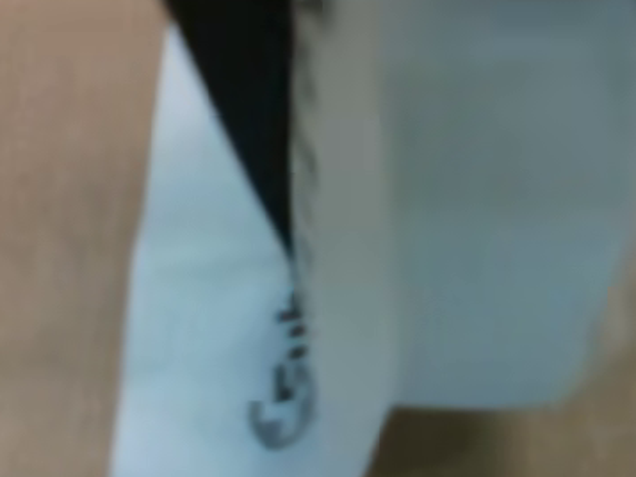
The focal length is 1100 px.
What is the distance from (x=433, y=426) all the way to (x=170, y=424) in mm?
27

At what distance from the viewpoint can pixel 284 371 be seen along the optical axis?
116mm

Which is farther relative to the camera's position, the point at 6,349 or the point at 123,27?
the point at 123,27

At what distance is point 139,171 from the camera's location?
13.2 cm

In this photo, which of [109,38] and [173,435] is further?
[109,38]

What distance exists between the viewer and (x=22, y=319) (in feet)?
0.394

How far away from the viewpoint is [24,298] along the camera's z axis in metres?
0.122

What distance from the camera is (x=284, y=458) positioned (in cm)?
11.2

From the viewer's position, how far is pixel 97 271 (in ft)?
0.405

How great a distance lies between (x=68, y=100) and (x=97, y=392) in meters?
0.041

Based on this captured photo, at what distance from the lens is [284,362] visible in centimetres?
11.6

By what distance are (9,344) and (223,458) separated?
27mm

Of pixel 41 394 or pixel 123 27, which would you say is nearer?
pixel 41 394

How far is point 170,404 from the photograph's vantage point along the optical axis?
113mm

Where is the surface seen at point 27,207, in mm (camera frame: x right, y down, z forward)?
(-33, -4, 128)

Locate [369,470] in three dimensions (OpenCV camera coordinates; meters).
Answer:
(0.005, 0.024, 0.111)

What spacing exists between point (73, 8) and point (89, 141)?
23mm

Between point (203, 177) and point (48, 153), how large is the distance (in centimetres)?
1.9

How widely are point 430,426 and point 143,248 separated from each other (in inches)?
1.49

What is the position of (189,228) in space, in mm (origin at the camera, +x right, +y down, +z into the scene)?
(-14, -1, 126)

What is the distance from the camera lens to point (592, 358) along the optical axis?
118mm
